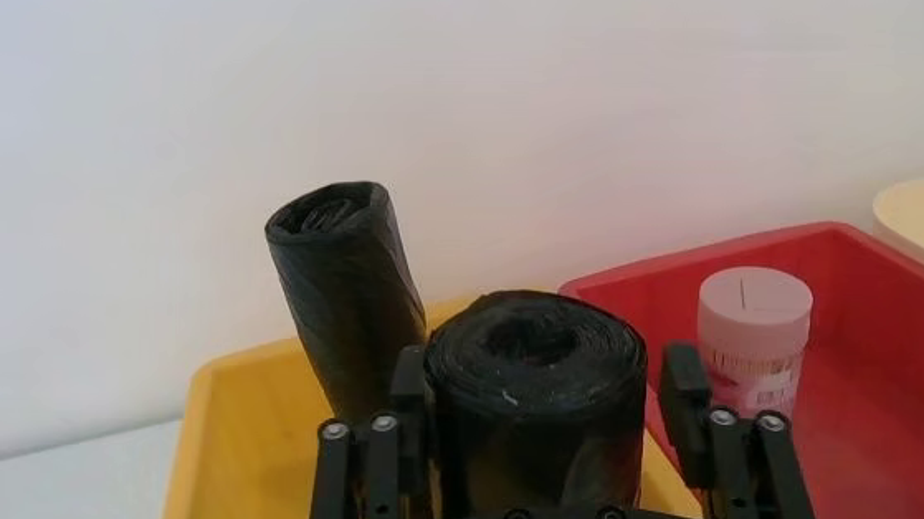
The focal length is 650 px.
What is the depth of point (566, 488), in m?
0.154
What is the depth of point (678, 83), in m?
0.375
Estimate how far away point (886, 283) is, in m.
0.376
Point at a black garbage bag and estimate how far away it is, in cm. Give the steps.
Location: (336, 247)
Edges: (295, 319), (411, 281)
Size in the image = sqrt((411 - 295)^2 + (319 - 281)^2) = 122 px
Physical size ≈ 3.9 cm
Distance from the camera = focal length * physical size / size in the image = 650 * 3.9 / 122 = 20.8 cm
